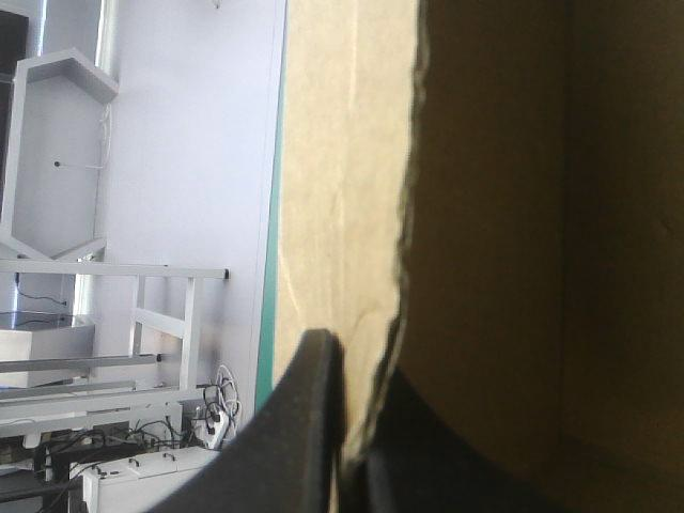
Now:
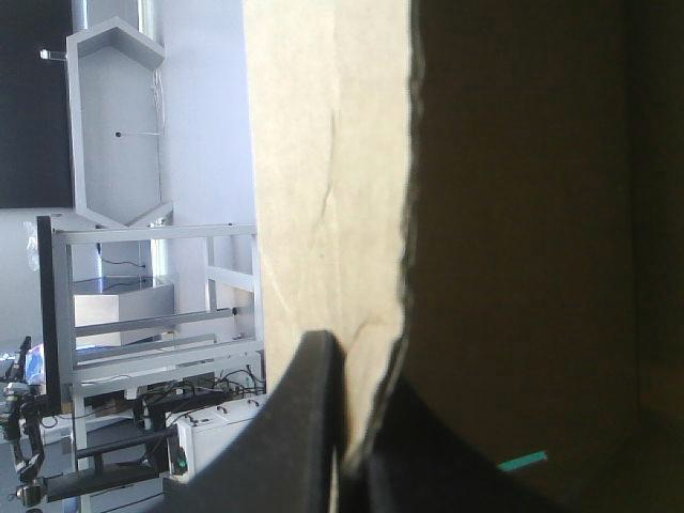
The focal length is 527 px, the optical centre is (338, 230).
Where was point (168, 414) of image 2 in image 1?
[73, 464]
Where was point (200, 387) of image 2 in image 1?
[112, 437]
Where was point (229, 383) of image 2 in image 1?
[144, 434]
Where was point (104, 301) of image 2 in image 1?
[15, 338]
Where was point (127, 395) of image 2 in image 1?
[27, 443]
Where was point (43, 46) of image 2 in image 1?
out of view
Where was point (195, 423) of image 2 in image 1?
[102, 476]
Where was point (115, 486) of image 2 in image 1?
out of view
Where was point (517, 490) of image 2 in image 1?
on the gripper
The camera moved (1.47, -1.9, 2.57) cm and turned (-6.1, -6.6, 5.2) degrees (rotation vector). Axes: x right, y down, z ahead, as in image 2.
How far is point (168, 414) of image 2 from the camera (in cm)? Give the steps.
Match in image 1: (73, 464)
Lens distortion: small
Corrected for the turn = (73, 464) rotated by (6.1, 6.6, -5.2) degrees = (172, 409)
Parallax in y = 409 - 414 = -5 px, too small to triangulate
Estimated depth ~ 325.3 cm
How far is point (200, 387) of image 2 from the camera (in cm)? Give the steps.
Match in image 1: (112, 437)
Lens distortion: small
Corrected for the turn = (112, 437) rotated by (6.1, 6.6, -5.2) degrees = (203, 383)
Parallax in y = 383 - 387 = -4 px, too small to triangulate
Estimated depth ~ 348.3 cm
